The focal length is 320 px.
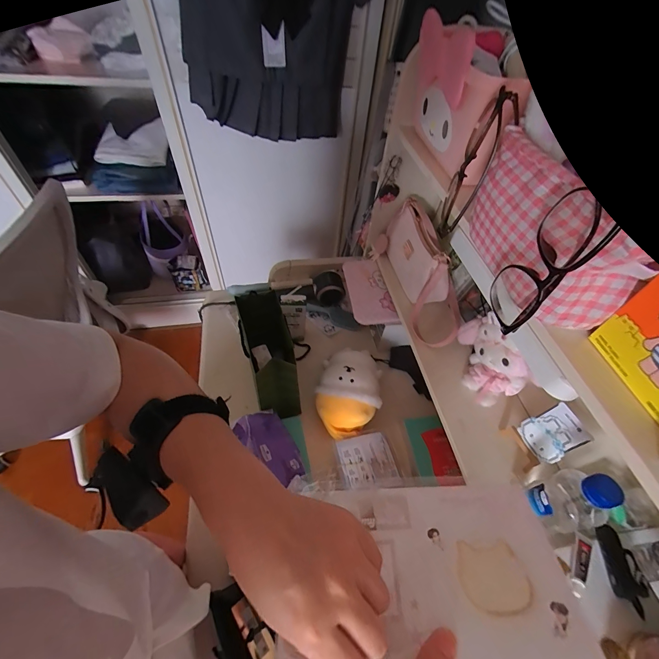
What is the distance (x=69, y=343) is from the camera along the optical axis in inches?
9.93

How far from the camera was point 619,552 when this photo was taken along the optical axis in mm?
361

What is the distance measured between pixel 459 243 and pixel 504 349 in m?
0.181

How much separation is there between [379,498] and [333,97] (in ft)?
3.758

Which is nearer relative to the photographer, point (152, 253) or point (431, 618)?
point (431, 618)

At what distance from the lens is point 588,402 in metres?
0.276

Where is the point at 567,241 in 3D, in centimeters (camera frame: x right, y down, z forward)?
(19.0, -7.0, 25.6)

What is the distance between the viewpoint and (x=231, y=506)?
212mm

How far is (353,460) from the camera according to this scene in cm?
56.2

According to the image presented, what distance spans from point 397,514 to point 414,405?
0.440 metres

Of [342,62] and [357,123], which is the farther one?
[357,123]

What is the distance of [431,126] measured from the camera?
1.581 ft

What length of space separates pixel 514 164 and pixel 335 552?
0.361 metres

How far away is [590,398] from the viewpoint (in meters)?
0.276

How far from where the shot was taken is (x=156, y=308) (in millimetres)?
1559

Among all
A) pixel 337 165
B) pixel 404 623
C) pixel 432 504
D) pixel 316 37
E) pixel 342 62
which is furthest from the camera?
pixel 337 165

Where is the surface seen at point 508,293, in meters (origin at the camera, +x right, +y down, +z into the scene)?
(0.177, -0.036, 0.317)

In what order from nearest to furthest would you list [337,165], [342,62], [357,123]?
1. [342,62]
2. [357,123]
3. [337,165]

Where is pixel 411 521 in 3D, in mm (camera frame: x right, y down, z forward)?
(70, 165, 274)

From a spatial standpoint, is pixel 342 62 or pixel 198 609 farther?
pixel 342 62

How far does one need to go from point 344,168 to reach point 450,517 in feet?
4.161

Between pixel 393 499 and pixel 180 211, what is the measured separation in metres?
1.756

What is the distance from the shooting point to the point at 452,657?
0.660ft
